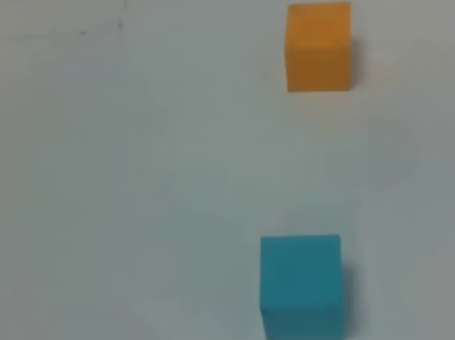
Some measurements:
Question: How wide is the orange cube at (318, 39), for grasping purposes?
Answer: ~0.039 m

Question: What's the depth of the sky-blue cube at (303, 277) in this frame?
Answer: ~0.360 m

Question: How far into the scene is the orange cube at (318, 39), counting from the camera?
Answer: ~0.459 m

